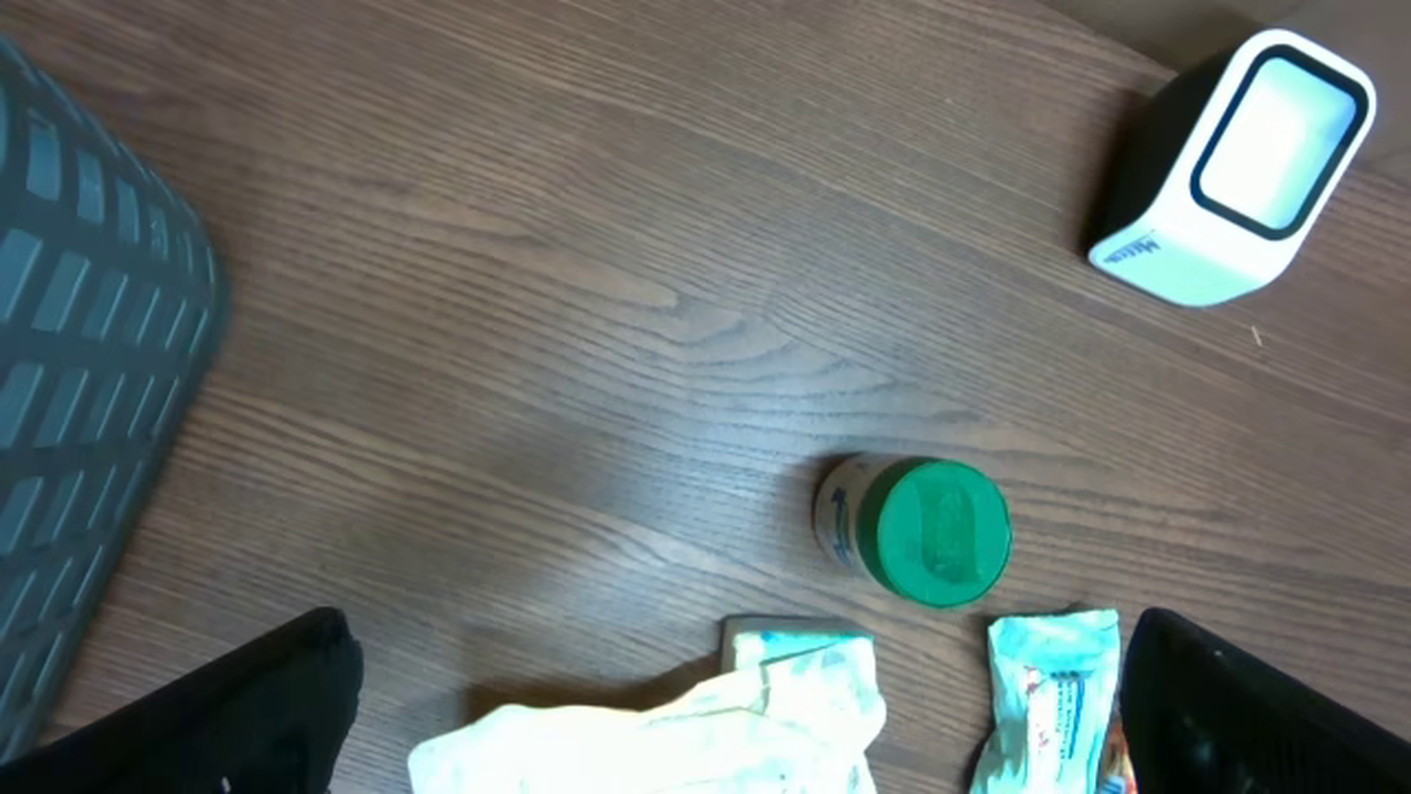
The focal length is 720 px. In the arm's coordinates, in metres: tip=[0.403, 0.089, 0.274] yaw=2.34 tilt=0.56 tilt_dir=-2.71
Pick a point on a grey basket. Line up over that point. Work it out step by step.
Grey basket: pixel (115, 294)
Going straight down, the gripper lands at: (594, 502)
Offset right in the image ≈ -0.160 m
Offset up in the image ≈ 0.076 m
Image right, in the arm's axes = (cos(yaw), sin(yaw)) = (cos(2.34), sin(2.34)) = (-0.696, 0.718)
Image up, in the arm's axes = (-sin(yaw), cos(yaw)) = (-0.718, -0.696)
Move = offset right × image right + offset up × image up = -0.160 × (-0.696, 0.718) + 0.076 × (-0.718, -0.696) = (0.057, -0.168) m
New position = tip + move = (0.403, 0.089) + (0.057, -0.168) = (0.460, -0.079) m
Length of the move = √(0.057² + (-0.168)²) = 0.177 m
Lined up to begin with (within 0.02 m)? 0.177 ≥ 0.02, so no
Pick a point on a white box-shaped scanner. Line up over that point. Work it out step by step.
White box-shaped scanner: pixel (1246, 135)
Going straight down, the gripper lands at: (594, 502)
Offset right in the image ≈ 0.323 m
Offset up in the image ≈ 0.190 m
Image right, in the arm's axes = (cos(yaw), sin(yaw)) = (cos(2.34), sin(2.34)) = (-0.696, 0.718)
Image up, in the arm's axes = (-sin(yaw), cos(yaw)) = (-0.718, -0.696)
Move = offset right × image right + offset up × image up = 0.323 × (-0.696, 0.718) + 0.190 × (-0.718, -0.696) = (-0.361, 0.100) m
New position = tip + move = (0.403, 0.089) + (-0.361, 0.100) = (0.042, 0.189) m
Length of the move = √((-0.361)² + 0.100²) = 0.375 m
Lined up to begin with (within 0.02 m)? 0.375 ≥ 0.02, so no
